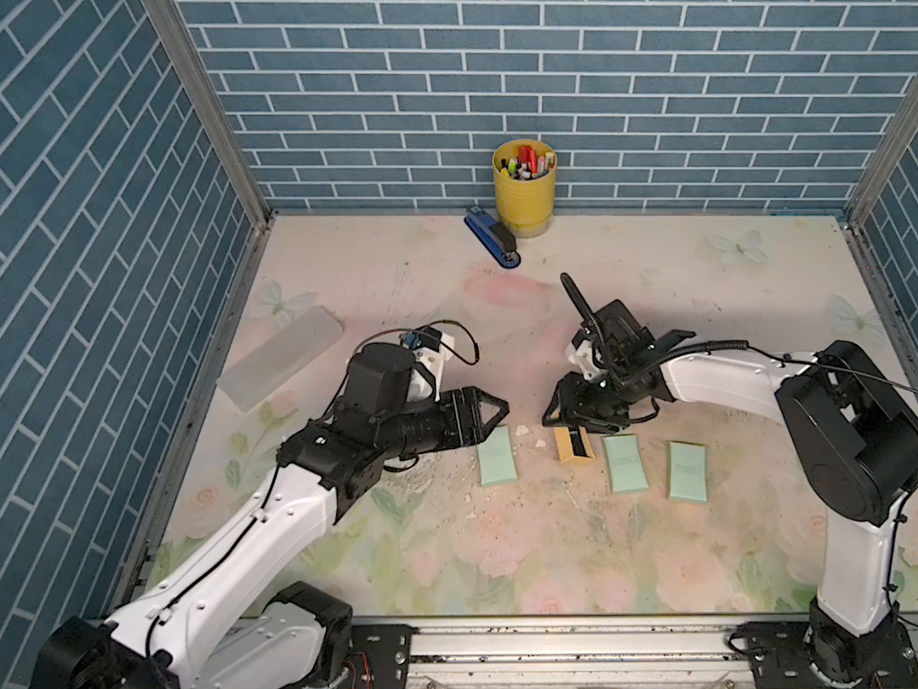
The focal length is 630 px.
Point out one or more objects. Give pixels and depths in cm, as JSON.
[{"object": "right green box lid", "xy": [687, 462], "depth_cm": 89.1}, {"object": "blue stapler", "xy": [498, 240], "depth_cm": 113.4}, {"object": "yellow pen cup", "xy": [525, 169], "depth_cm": 114.6}]
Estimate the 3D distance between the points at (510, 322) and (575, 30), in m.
0.486
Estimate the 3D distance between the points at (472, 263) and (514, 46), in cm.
39.1
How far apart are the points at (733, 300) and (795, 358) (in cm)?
54.2
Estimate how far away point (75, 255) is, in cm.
77.2
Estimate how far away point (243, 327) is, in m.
1.065
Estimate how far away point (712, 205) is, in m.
1.274
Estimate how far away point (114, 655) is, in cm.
42.2
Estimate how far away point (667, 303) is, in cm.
110.3
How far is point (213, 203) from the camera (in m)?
1.130
